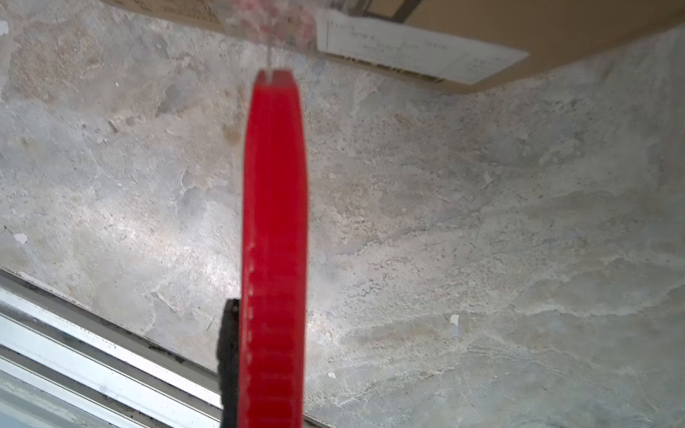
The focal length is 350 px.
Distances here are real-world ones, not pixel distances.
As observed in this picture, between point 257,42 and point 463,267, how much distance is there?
16.6 cm

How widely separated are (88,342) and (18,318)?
0.05 m

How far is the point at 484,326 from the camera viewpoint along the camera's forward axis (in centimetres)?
23.8

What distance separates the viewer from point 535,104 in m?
0.22

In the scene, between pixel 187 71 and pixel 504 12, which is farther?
pixel 187 71

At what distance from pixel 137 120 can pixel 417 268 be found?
7.18 inches

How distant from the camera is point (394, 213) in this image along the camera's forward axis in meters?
0.22

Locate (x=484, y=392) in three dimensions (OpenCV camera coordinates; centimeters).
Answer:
(8.9, 11.0, 24.5)

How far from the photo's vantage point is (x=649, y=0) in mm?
101

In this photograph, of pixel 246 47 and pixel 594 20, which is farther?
pixel 246 47

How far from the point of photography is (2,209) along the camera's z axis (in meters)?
0.18

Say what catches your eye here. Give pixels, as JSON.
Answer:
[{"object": "red cutter", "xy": [274, 248]}]

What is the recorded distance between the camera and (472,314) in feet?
0.77

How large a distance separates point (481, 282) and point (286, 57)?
0.540 feet

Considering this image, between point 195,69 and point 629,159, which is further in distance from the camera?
point 629,159

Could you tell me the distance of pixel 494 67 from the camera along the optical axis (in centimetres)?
15.8

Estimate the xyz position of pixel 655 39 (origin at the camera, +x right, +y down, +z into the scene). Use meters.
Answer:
(0.145, -0.077, 0.225)

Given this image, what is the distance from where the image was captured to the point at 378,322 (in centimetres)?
22.7
